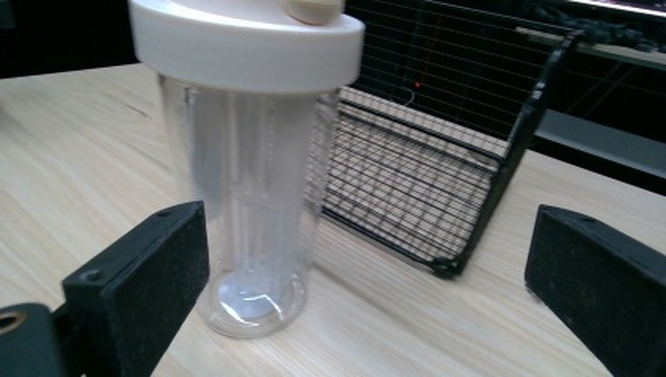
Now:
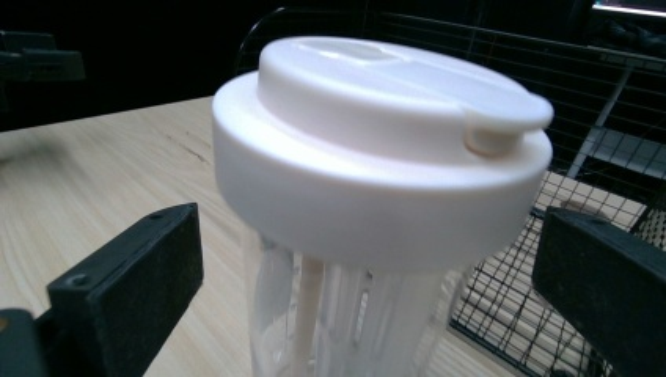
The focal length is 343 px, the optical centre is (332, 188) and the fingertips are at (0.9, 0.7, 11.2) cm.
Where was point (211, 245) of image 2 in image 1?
[152, 181]
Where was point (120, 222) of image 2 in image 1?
[64, 165]
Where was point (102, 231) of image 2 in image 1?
[46, 172]
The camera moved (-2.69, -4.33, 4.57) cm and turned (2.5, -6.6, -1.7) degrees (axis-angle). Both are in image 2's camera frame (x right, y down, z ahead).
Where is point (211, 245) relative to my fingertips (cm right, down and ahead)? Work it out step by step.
In image 1: (152, 181)
Lens distortion: small
With the camera's turn undone = (152, 181) rotated by (-2.5, 6.6, 1.7) degrees = (200, 191)
Parallax in y = 191 - 245 = -54 px
Pixels from centre = 191 - 188 = 3 px
Depth = (focal length * move down - pixels from centre * move ahead) / parallax = (343 * (-4.33) - 3 * 4.57) / (-54) = (-1485.19 - 13.71) / (-54) = -1498.9 / (-54) = 27.8 cm
Right of the camera = (x - centre x) * depth / focal length = (211 - 332) * 27.8 / 343 = -9.8 cm
Down from the camera = (y - centre y) * depth / focal length = (245 - 188) * 27.8 / 343 = 4.6 cm
Offset = (right, down, depth) - fingertips = (-9.8, 4.6, 27.8) - (0.9, 0.7, 11.2) = (-10.7, 3.9, 16.6) cm
Between the fingers? no
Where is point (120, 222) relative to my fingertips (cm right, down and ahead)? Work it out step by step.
In image 1: (64, 165)
Lens distortion: small
With the camera's turn undone = (64, 165) rotated by (-2.5, 6.6, 1.7) degrees = (124, 174)
Parallax in y = 174 - 222 = -48 px
Pixels from centre = 174 - 188 = -14 px
Depth = (focal length * move down - pixels from centre * move ahead) / parallax = (343 * (-4.33) - (-14) * 4.57) / (-48) = (-1485.19 - (-63.98)) / (-48) = -1421.21 / (-48) = 29.6 cm
Right of the camera ~ -18.5 cm
Down from the camera ~ 3.0 cm
Offset = (right, down, depth) - fingertips = (-18.5, 3.0, 29.6) - (0.9, 0.7, 11.2) = (-19.4, 2.3, 18.4) cm
Between the fingers? no
